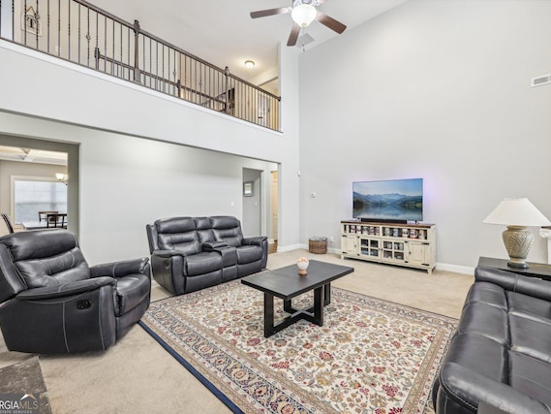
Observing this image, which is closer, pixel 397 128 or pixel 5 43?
pixel 5 43

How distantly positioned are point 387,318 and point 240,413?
1.73m

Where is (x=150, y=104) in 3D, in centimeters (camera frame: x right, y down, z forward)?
(-182, -150, 386)

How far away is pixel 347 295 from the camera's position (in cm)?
320

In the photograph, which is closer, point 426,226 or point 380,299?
point 380,299

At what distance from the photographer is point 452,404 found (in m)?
0.94

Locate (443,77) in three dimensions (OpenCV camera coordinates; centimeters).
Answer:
(289, -224, 430)

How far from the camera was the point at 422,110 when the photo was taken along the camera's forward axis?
4.53 meters

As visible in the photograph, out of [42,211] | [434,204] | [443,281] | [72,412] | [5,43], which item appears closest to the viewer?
[72,412]

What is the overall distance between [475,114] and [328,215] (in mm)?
3226

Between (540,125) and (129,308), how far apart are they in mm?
5521

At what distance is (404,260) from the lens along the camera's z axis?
4.34 metres

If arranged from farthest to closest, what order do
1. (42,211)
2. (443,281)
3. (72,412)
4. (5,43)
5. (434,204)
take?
(42,211)
(434,204)
(443,281)
(5,43)
(72,412)

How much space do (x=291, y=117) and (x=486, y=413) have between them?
6.27 m

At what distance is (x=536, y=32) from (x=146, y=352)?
6.12m

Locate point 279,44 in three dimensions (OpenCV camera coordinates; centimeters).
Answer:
(11, -388, 614)

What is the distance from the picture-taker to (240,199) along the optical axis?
6444 mm

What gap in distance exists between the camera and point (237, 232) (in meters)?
4.73

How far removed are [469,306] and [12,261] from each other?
3498 mm

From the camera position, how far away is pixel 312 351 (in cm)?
205

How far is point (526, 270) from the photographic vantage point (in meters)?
2.37

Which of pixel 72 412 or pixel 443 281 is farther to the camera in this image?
pixel 443 281

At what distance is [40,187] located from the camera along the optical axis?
8711 mm
